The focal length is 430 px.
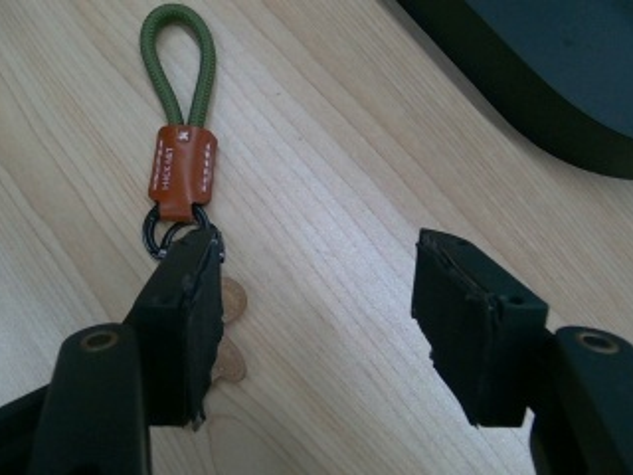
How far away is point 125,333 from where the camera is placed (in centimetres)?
6.5

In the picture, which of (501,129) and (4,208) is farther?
(501,129)

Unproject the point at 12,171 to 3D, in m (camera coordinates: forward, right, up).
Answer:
(0.176, -0.132, 0.029)

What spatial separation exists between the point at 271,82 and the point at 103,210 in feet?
0.308

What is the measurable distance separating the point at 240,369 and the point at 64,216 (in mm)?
98

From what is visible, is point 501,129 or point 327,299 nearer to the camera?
point 327,299

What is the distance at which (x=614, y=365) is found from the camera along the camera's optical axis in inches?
2.52

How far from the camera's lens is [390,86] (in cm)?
20.0

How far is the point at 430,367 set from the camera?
174 mm

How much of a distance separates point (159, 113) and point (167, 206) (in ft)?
0.160

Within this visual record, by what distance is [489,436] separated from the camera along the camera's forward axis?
170 mm

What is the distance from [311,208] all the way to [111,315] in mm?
93

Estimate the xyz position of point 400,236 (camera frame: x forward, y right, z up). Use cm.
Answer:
(18.5, 3.5, 0.0)

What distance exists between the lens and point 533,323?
0.234 ft

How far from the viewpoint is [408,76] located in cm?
20.2

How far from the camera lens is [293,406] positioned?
166 mm
